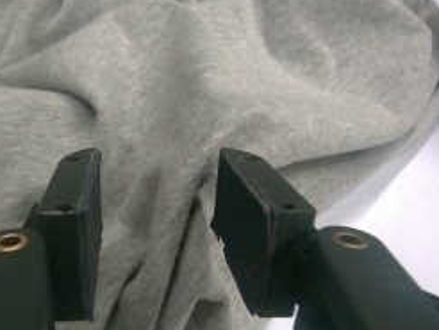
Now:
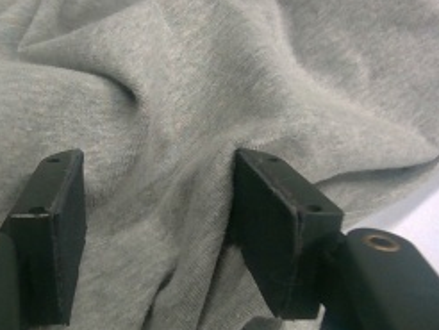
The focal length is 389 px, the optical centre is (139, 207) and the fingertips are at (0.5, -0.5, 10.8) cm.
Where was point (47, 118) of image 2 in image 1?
[13, 135]
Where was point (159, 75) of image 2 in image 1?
[119, 87]
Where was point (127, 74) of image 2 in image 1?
[84, 88]
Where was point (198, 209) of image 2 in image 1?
[160, 208]
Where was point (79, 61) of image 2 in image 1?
[43, 80]
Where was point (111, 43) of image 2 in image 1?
[69, 62]
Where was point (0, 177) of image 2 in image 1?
out of view
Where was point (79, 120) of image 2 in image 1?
[44, 134]
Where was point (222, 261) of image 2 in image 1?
[180, 259]
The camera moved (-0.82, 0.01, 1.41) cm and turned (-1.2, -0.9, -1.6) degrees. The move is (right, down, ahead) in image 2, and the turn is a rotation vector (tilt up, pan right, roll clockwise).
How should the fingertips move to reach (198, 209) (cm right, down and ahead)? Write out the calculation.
In image 1: (160, 208)
Lens distortion: small
Without the rotation = (160, 208) rotated by (1.2, 0.9, 1.6) degrees = (166, 201)
Disparity in x = 166 - 198 = -32 px
Pixels from centre = 166 - 139 = 27 px
Depth = (focal length * move right - pixels from centre * move ahead) / disparity = (389 * (-0.82) - 27 * 1.41) / (-32) = (-318.98 - 38.07) / (-32) = -357.05 / (-32) = 11.2 cm
Right of the camera = (x - centre x) * depth / focal length = (198 - 139) * 11.2 / 389 = 1.7 cm
Down from the camera = (y - centre y) * depth / focal length = (209 - 207) * 11.2 / 389 = 0.1 cm
From the fingertips = (right, down, depth) - fingertips = (1.7, 0.1, 11.2) - (0.5, -0.5, 10.8) = (1.2, 0.6, 0.4) cm
Is that point where the fingertips would close? yes
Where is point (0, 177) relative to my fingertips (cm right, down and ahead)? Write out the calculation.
In image 1: out of view, so can't triangulate
Depth: about 11.4 cm
Right of the camera = (x - centre x) * depth / focal length = (0 - 139) * 11.4 / 389 = -4.1 cm
Down from the camera = (y - centre y) * depth / focal length = (177 - 207) * 11.4 / 389 = -0.9 cm
From the fingertips = (right, down, depth) - fingertips = (-4.1, -0.9, 11.4) - (0.5, -0.5, 10.8) = (-4.6, -0.4, 0.6) cm
Is that point where the fingertips would close? maybe
